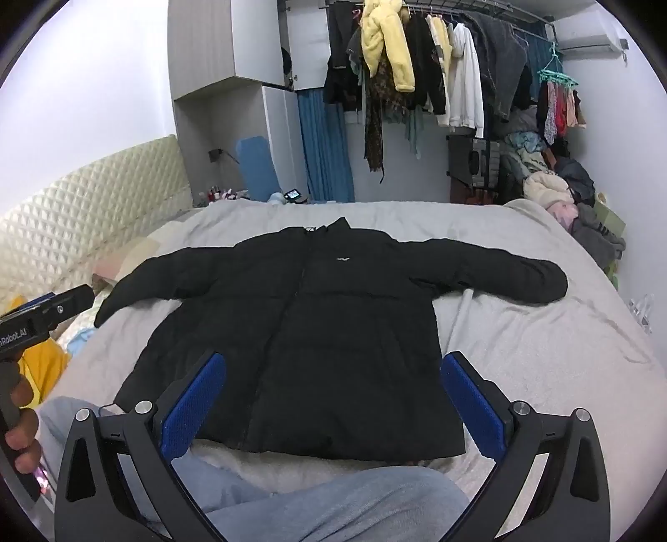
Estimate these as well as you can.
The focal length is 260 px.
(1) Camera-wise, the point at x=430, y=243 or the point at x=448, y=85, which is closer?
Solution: the point at x=430, y=243
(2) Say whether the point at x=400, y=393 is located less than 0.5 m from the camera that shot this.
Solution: yes
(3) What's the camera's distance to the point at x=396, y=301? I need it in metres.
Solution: 0.507 m
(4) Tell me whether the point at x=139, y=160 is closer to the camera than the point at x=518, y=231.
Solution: no
